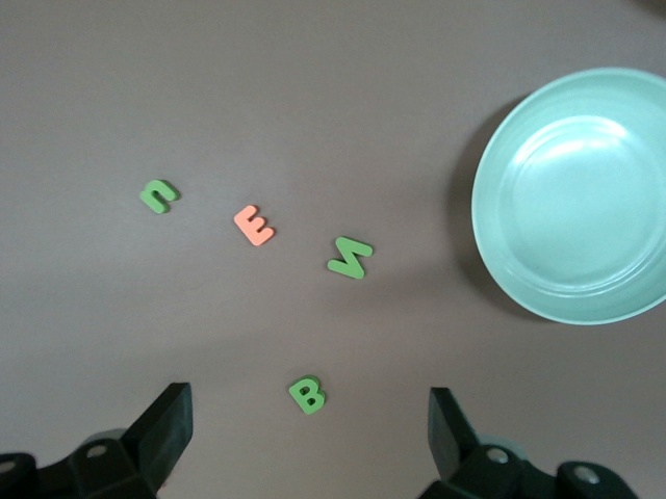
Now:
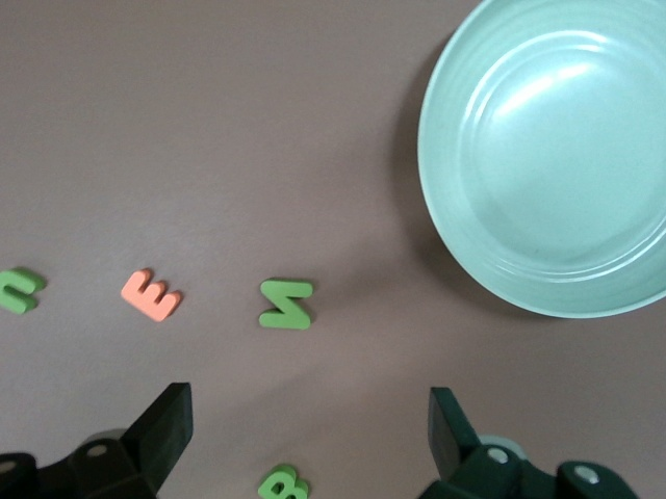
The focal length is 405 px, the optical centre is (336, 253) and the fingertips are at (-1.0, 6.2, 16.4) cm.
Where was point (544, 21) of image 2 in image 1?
[586, 107]
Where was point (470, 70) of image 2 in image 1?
[526, 127]
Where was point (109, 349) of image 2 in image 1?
[211, 257]
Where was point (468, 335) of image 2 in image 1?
[477, 321]
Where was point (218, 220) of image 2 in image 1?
[315, 184]
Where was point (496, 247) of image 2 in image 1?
[510, 258]
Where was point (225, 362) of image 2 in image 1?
[293, 288]
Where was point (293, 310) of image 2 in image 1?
[353, 263]
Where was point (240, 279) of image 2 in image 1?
[321, 230]
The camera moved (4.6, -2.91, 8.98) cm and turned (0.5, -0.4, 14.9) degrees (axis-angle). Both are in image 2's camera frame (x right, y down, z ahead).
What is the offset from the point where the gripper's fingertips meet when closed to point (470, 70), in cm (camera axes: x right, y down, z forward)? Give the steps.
In image 1: (526, 127)
Lens distortion: small
With the camera's turn undone = (526, 127) rotated by (-0.5, 0.4, -14.9) degrees = (490, 86)
Parallax in x = 490 − 470 = 20 px
Pixels from centre = 490 − 336 = 154 px
Depth = (focal length × move right − pixels from centre × move ahead) ÷ parallax = (405 × 4.6 − 154 × 8.98) ÷ 20 = (1863 − 1382.92) ÷ 20 = 480.08 ÷ 20 = 24.0 cm
Right of the camera ≈ 8.1 cm
Down from the camera ≈ -11.0 cm
Offset = (right, down, depth) − fingertips = (8.1, -11.0, 24.0) − (-1.0, 6.2, 16.4) = (9.1, -17.2, 7.6) cm
If I closed now, would that point be between the fingertips? no
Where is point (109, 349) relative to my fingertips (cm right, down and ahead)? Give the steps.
In image 1: (211, 257)
Lens distortion: small
With the camera's turn undone = (211, 257) rotated by (-0.5, 0.4, -14.9) degrees = (220, 292)
Parallax in x = 220 − 109 = 111 px
Pixels from centre = 220 − 336 = -116 px
Depth = (focal length × move right − pixels from centre × move ahead) ÷ parallax = (405 × 4.6 − (-116) × 8.98) ÷ 111 = (1863 − (-1041.68)) ÷ 111 = 2904.68 ÷ 111 = 26.2 cm
Right of the camera ≈ -14.9 cm
Down from the camera ≈ 6.3 cm
Offset = (right, down, depth) − fingertips = (-14.9, 6.3, 26.2) − (-1.0, 6.2, 16.4) = (-13.9, 0.1, 9.8) cm
If I closed now, would that point be between the fingertips? no
